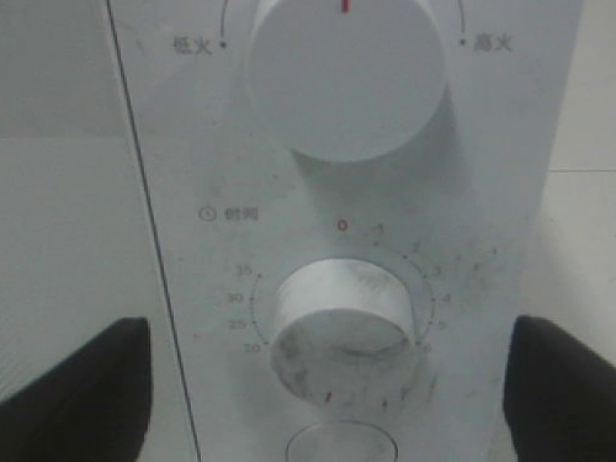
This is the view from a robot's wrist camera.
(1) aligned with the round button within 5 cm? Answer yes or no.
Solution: no
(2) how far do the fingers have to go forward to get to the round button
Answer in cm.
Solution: 5.8
